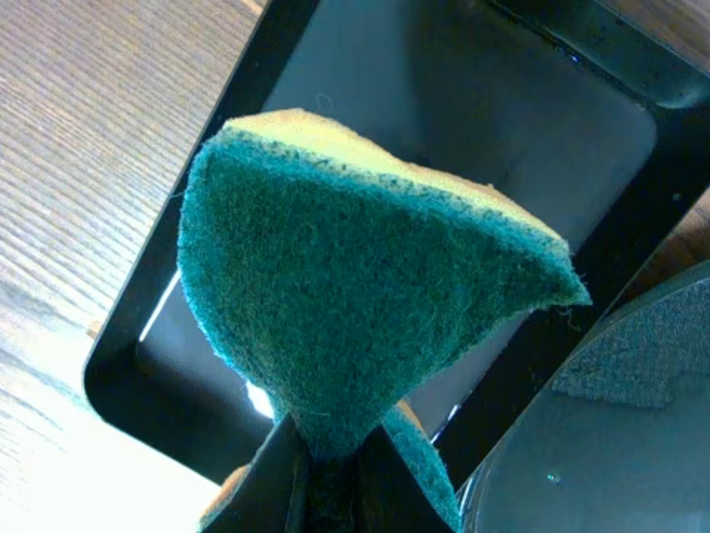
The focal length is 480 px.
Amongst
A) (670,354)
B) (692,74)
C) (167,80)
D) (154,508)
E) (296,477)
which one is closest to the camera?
(296,477)

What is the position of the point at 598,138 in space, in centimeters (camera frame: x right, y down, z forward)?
(11.5, -6.1, 23.2)

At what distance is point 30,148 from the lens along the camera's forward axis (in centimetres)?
24.2

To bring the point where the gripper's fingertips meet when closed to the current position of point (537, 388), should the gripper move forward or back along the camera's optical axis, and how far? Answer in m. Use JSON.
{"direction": "forward", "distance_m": 0.133}

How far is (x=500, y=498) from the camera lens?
0.279 meters

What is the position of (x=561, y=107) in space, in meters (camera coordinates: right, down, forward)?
(0.096, -0.075, 0.229)

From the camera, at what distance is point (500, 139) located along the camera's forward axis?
23.4cm

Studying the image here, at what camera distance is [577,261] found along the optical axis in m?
0.245

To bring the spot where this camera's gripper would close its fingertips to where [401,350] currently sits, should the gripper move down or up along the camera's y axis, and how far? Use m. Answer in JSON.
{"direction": "up", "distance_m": 0.020}

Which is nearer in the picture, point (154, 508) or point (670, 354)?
point (670, 354)

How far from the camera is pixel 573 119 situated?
23.1 cm

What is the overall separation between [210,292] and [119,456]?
10.36 inches

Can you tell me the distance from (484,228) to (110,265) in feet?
0.782

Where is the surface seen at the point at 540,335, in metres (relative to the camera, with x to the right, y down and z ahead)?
(0.092, 0.034, 0.245)

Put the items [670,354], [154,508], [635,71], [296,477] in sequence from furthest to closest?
1. [154,508]
2. [670,354]
3. [635,71]
4. [296,477]

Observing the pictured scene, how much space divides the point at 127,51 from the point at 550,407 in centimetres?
28.7

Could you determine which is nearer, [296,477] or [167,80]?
[296,477]

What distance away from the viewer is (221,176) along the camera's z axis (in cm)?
7.5

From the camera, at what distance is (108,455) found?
11.28 inches

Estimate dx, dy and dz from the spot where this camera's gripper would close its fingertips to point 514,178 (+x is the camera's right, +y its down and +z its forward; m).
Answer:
(0.083, -0.077, 0.143)

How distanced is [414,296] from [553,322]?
188 mm

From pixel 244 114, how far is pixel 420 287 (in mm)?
173

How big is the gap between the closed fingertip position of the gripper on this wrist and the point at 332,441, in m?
0.015

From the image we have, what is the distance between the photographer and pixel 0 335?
0.881 ft

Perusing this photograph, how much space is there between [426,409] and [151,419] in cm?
14.9

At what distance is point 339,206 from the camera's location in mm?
73

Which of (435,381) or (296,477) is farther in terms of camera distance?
(435,381)
